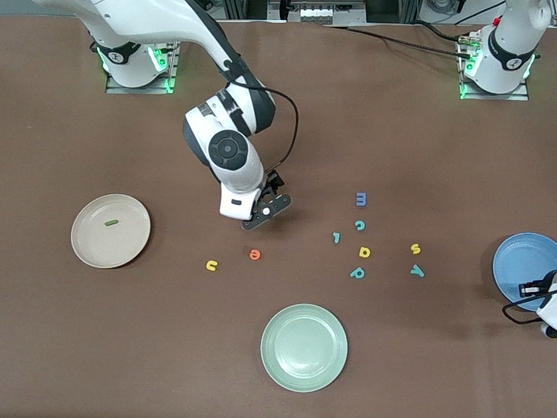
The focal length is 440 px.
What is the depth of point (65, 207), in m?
1.15
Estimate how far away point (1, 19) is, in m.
1.35
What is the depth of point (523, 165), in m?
1.19
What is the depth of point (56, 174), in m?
1.18
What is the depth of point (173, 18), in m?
0.69
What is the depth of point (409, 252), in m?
1.10
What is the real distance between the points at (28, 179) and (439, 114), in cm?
114.5
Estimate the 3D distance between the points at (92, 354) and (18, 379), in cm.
17.2
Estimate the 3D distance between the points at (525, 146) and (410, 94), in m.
0.35
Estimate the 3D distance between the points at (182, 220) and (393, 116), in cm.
65.1
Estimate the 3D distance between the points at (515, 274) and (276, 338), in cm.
60.9
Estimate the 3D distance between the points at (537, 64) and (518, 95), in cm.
12.7
